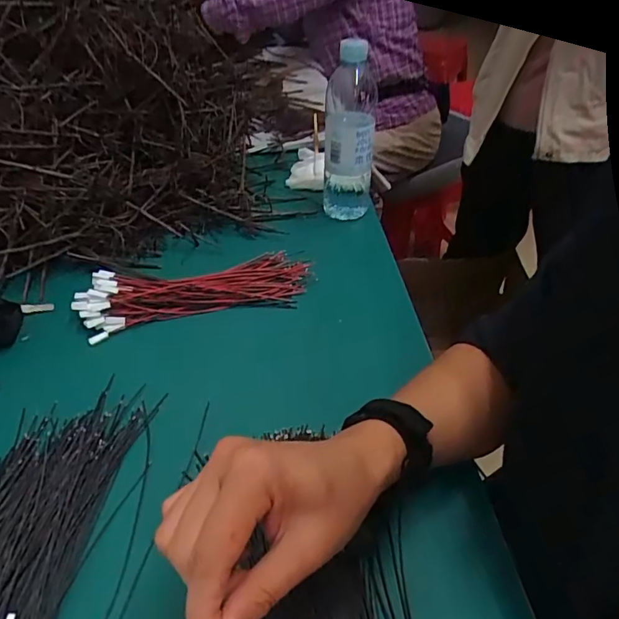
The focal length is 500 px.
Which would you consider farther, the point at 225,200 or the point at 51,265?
the point at 225,200

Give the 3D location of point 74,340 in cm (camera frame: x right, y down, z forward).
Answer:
(-25.3, 3.3, 53.6)

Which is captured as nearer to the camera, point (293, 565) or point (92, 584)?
point (293, 565)

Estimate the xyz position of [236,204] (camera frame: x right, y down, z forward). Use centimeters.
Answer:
(-10.1, -14.5, 69.2)

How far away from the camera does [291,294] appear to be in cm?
58.1

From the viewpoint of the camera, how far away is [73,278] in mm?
596

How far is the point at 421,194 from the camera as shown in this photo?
152.2 centimetres

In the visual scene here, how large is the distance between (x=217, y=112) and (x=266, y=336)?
1.382 feet

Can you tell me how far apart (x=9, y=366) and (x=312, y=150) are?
0.615m

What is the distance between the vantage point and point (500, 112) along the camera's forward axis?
92.7cm

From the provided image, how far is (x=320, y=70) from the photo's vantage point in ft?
4.111

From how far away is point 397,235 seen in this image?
161.8 centimetres

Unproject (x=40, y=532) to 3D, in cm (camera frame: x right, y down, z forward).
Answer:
(-19.5, 16.2, 36.1)

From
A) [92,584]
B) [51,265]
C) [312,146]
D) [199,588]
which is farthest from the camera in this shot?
[312,146]

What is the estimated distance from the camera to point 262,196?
2.467ft

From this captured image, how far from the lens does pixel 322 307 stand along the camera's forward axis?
22.61 inches

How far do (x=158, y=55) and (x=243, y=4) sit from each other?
1.984 feet

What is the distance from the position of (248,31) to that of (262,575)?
4.357ft

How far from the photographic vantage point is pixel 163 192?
681 mm

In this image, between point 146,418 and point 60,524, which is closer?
point 60,524

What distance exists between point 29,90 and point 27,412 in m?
0.394

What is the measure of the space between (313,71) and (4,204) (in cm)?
88.3

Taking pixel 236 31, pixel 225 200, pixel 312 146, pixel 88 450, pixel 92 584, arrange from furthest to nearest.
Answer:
pixel 236 31, pixel 312 146, pixel 225 200, pixel 88 450, pixel 92 584
